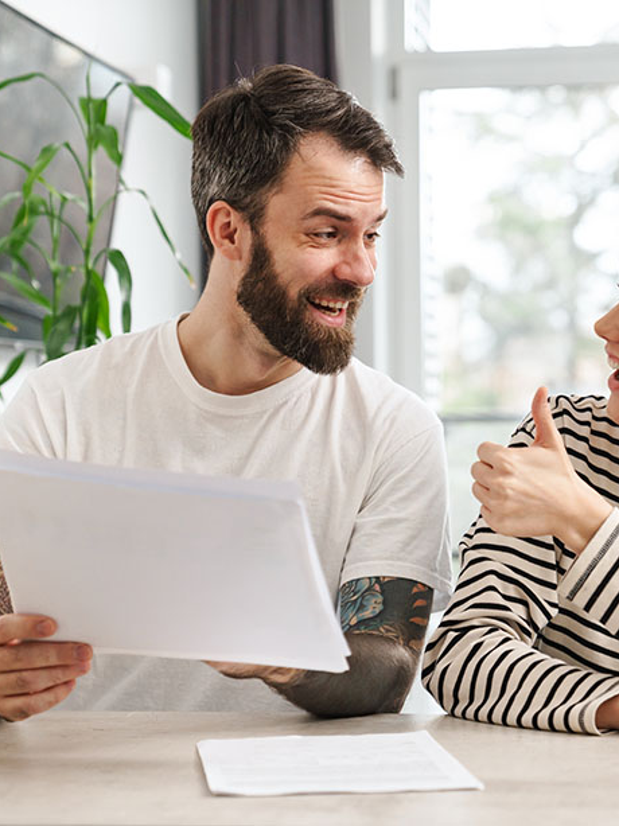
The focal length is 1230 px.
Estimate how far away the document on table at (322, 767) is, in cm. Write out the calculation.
Opposite edges: (201, 767), (458, 760)
Physical size ≈ 22.0 cm
Size in pixels = √((458 − 201)² + (767 − 760)²) = 257 px
Depth = focal length × physical size ÷ size in pixels = 1230 × 22.0 ÷ 257 = 105.3 cm
